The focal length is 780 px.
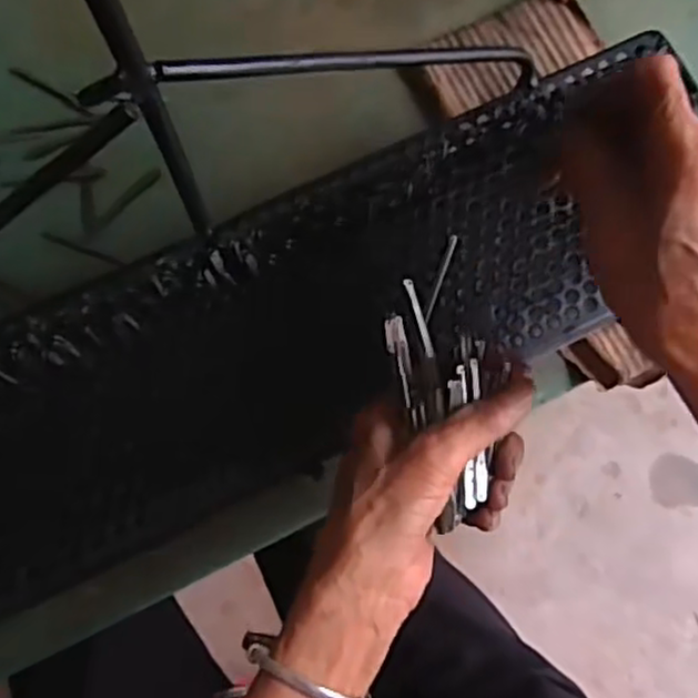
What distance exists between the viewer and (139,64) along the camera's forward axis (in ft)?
0.910

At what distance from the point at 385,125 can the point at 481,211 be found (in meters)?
0.120

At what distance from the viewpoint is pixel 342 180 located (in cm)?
44.9

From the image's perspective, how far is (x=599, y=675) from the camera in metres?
1.060

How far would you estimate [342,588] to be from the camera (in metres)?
0.332

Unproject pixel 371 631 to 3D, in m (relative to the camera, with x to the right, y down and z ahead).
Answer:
(0.009, 0.123, 0.339)

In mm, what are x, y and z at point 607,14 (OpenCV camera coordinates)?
(185, -240, 561)

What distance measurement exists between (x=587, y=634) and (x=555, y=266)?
79.3 cm

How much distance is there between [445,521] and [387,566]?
0.045 metres

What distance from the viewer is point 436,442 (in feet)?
1.160

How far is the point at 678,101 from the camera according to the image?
313 mm

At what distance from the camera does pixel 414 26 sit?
1.790 ft

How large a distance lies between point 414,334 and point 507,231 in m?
0.107

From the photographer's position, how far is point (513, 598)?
1.044m

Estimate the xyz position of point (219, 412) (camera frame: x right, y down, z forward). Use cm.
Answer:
(-7.3, 3.5, 43.2)

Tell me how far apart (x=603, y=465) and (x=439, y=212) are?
30.11 inches

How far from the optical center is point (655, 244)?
319mm
